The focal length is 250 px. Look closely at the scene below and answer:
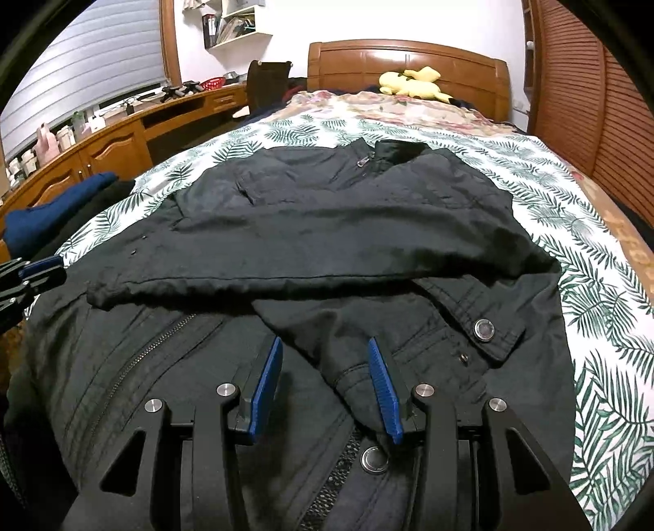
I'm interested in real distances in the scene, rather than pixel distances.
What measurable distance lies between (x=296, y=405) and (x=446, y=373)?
8.4 centimetres

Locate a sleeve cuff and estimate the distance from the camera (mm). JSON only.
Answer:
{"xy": [355, 384], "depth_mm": 118}

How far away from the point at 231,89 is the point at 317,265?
186.0 cm

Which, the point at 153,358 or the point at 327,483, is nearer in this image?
the point at 327,483

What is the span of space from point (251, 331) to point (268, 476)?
9.1cm

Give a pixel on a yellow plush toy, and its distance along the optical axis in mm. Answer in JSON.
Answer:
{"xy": [413, 84], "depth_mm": 1130}

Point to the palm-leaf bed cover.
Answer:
(592,286)

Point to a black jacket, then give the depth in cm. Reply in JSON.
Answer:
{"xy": [327, 229], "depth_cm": 19.5}

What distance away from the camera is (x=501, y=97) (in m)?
1.060

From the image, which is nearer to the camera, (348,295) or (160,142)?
(348,295)

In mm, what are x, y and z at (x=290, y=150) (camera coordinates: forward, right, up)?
(456, -84, 256)

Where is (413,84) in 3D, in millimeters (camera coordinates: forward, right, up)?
(1129, 484, 1156)

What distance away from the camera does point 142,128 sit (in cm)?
82.6

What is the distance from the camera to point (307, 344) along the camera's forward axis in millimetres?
143

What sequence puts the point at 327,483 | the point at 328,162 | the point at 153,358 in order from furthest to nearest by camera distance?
the point at 328,162, the point at 153,358, the point at 327,483

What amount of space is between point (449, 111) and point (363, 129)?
80.7cm

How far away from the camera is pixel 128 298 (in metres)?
0.166

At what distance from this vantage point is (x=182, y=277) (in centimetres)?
17.2

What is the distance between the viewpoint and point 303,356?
145mm

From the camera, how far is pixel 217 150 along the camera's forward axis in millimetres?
540

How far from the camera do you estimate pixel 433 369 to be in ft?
0.413
